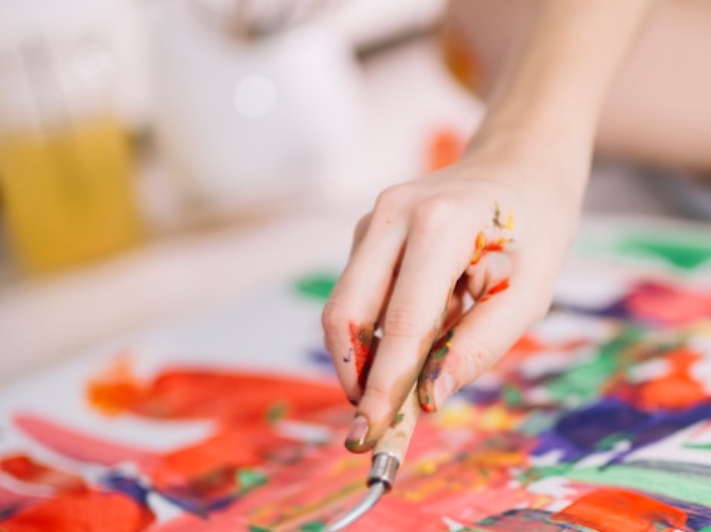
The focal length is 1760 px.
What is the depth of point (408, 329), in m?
0.511
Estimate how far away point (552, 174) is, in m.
0.565
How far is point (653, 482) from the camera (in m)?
0.560
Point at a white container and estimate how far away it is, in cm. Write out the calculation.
Position in the image: (247, 103)
Edge pixels: (152, 58), (348, 144)
Apparent size = sqrt((348 - 152)**2 + (144 - 58)**2) = 214 px
Real size ~ 12.0 cm
Distance = focal length * real size / apparent size = 1760 * 12.0 / 214 = 98.7 cm
